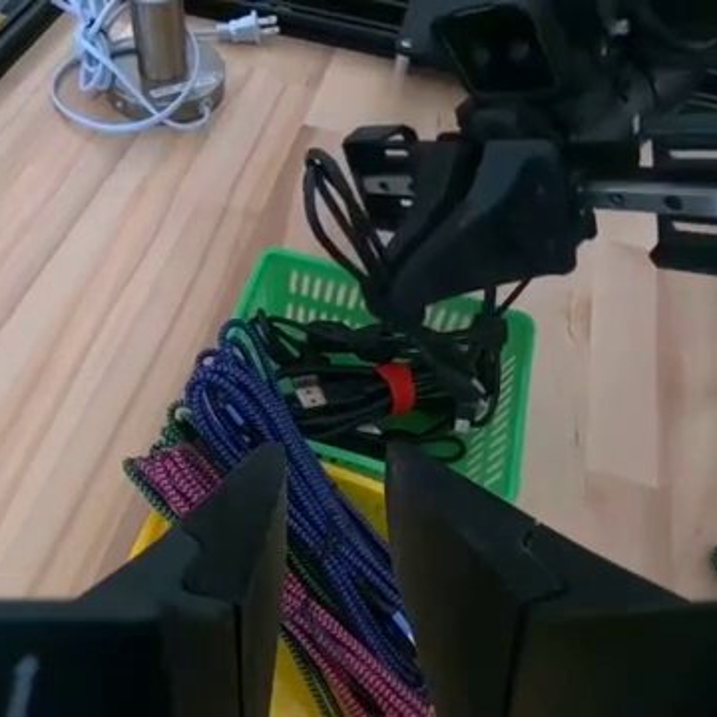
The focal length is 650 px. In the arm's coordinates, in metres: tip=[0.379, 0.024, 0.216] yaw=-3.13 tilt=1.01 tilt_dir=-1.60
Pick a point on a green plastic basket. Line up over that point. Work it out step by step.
Green plastic basket: pixel (301, 287)
Going straight down, the gripper lands at: (273, 713)
Error right in the picture ≈ 0.011 m
Error up in the picture ≈ 0.209 m
Picture right, in the arm's axes = (cos(yaw), sin(yaw)) = (cos(-3.13), sin(-3.13)) = (-1.000, -0.012)
Picture up, in the arm's axes = (-sin(yaw), cos(yaw)) = (0.012, -1.000)
Move = error right × picture right + error up × picture up = 0.011 × (-1.000, -0.012) + 0.209 × (0.012, -1.000) = (-0.008, -0.209) m
Goal = tip + move = (0.379, 0.024) + (-0.008, -0.209) = (0.371, -0.185) m
Distance to move = √((-0.008)² + (-0.209)²) = 0.209 m
Lined up before moving (within 0.02 m)? 0.209 ≥ 0.02, so no
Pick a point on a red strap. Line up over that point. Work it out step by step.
Red strap: pixel (393, 371)
Going straight down, the gripper lands at: (273, 713)
Error right in the picture ≈ 0.058 m
Error up in the picture ≈ 0.149 m
Picture right, in the arm's axes = (cos(yaw), sin(yaw)) = (cos(-3.13), sin(-3.13)) = (-1.000, -0.012)
Picture up, in the arm's axes = (-sin(yaw), cos(yaw)) = (0.012, -1.000)
Move = error right × picture right + error up × picture up = 0.058 × (-1.000, -0.012) + 0.149 × (0.012, -1.000) = (-0.056, -0.150) m
Goal = tip + move = (0.379, 0.024) + (-0.056, -0.150) = (0.323, -0.126) m
Distance to move = √((-0.056)² + (-0.150)²) = 0.160 m
Lined up before moving (within 0.02 m)? 0.160 ≥ 0.02, so no
